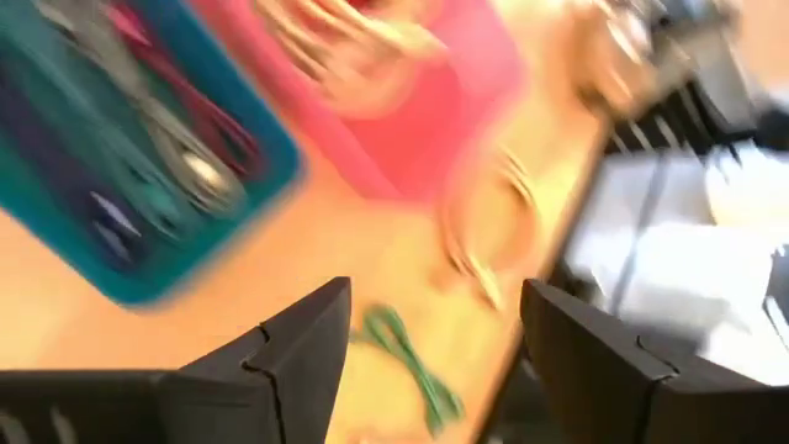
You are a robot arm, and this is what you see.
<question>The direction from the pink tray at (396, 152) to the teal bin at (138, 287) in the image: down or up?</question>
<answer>down</answer>
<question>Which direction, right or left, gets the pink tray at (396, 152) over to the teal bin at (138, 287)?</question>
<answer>left</answer>
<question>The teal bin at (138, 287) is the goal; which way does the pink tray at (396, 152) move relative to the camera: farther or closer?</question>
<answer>closer</answer>
